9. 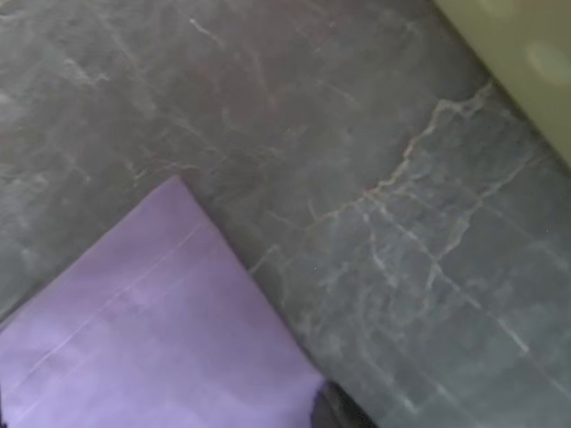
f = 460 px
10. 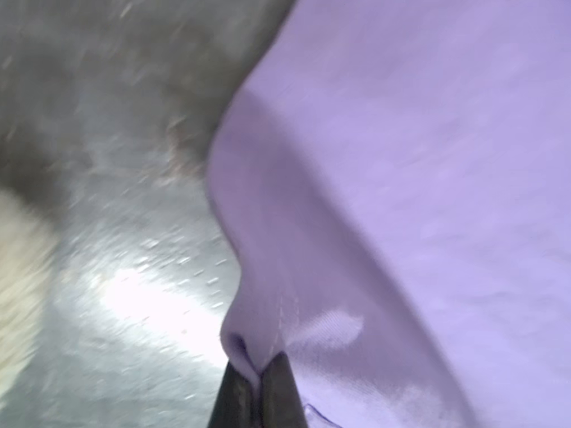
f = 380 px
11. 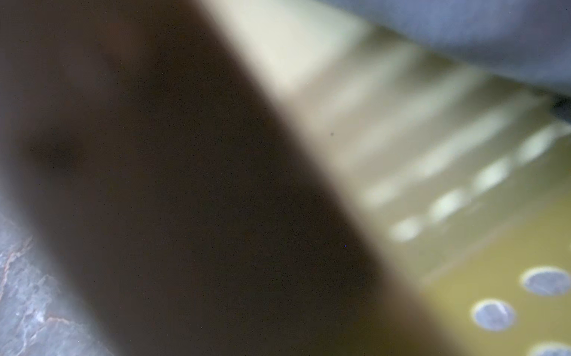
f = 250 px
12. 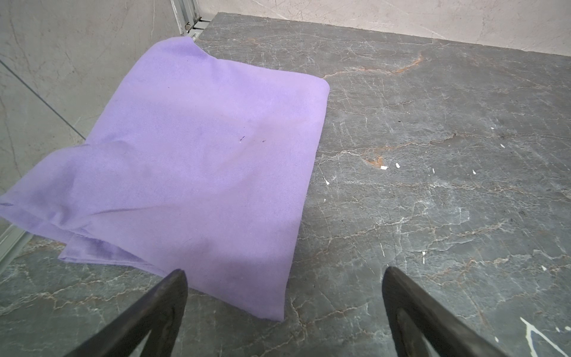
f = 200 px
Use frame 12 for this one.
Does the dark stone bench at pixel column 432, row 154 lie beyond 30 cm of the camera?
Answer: No.
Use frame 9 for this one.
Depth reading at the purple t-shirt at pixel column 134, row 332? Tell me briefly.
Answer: About 11.8 cm from the camera.
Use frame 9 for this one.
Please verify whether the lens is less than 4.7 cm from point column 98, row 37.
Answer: No.
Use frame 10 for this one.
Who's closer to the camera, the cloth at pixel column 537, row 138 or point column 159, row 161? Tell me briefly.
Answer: The closer one is point column 159, row 161.
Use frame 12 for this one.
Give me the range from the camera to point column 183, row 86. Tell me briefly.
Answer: Roughly 19.5 cm from the viewpoint.
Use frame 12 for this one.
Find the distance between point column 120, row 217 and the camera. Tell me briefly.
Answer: 13.6 cm or so.
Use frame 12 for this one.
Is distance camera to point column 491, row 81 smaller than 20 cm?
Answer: No.
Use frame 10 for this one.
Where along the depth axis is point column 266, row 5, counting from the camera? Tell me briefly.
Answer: Maybe 11.6 cm.
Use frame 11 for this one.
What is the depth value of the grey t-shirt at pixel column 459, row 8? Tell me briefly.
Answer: 6.9 cm, roughly.
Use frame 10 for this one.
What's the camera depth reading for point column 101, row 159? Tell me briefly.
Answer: About 11.8 cm.
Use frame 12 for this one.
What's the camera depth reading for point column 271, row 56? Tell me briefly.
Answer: Estimated at 28.8 cm.
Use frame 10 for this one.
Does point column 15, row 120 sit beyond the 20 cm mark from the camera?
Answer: No.
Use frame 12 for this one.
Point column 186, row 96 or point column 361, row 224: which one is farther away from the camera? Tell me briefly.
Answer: Point column 186, row 96 is further away.
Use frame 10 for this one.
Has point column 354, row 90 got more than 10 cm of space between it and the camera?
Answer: Yes.
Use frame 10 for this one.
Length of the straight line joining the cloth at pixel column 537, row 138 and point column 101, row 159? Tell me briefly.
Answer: Roughly 17.5 cm.
